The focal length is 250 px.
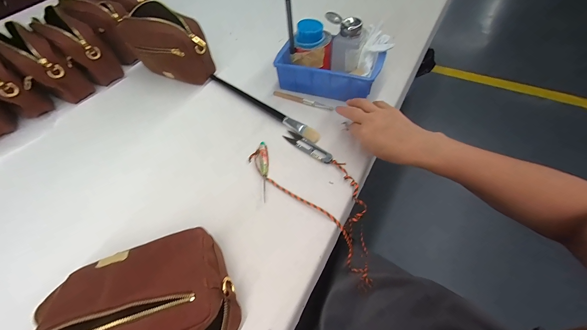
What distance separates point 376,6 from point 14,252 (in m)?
0.937

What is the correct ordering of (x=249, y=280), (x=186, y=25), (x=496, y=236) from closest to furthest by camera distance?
1. (x=249, y=280)
2. (x=496, y=236)
3. (x=186, y=25)

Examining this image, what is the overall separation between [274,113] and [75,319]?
0.381 m

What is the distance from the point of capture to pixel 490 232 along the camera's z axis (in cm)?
42.0

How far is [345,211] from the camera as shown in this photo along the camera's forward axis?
1.276 feet

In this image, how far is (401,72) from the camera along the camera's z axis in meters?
0.685

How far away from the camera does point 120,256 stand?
267mm

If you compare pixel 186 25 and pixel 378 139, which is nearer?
pixel 378 139

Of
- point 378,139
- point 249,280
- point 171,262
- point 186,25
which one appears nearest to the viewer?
point 171,262

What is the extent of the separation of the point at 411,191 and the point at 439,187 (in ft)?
0.168

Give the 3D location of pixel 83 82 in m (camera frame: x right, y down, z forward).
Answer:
(-0.463, -0.181, 0.547)

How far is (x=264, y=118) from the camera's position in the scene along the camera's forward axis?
48.3cm

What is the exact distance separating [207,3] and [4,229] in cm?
82.6

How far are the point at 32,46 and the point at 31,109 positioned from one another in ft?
0.400

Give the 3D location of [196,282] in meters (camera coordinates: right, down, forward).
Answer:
(-0.099, 0.120, 0.251)

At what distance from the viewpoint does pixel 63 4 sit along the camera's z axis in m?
0.561

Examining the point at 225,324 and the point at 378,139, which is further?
the point at 378,139

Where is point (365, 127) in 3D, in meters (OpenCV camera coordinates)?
(0.107, -0.056, 0.367)

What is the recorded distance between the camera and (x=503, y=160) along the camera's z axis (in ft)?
1.037

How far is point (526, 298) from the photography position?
418 millimetres

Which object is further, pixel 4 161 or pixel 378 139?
pixel 4 161

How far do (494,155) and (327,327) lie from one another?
1.197ft

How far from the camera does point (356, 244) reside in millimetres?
549
